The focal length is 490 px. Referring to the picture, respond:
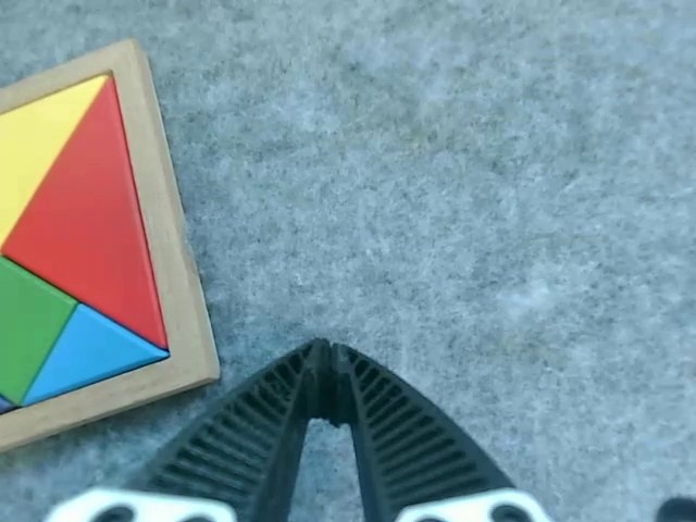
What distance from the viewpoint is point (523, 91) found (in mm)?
154

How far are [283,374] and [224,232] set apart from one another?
0.062m

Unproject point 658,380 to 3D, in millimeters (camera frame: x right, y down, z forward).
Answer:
(79, 32, 131)

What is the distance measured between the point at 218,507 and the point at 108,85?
14.8 centimetres

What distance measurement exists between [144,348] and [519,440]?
109 mm

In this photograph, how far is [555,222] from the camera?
144 mm

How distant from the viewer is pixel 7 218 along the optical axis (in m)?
0.161

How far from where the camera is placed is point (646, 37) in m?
0.152

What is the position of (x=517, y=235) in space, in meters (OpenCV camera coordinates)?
(0.046, -0.008, 0.145)

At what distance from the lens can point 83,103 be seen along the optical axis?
0.167 meters

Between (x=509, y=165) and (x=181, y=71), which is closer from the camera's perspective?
(x=509, y=165)

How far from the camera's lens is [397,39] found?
0.540 ft

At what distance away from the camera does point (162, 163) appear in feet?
0.522

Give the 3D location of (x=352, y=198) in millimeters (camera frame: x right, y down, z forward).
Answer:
(-3, -20, 155)

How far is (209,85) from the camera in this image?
6.74 inches

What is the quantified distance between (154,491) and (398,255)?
0.091 meters

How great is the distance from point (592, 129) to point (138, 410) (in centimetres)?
16.1

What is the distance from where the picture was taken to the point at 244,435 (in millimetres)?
94

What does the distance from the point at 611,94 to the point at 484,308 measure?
0.076 m

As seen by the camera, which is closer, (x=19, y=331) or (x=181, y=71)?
(x=19, y=331)

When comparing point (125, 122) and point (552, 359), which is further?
point (125, 122)
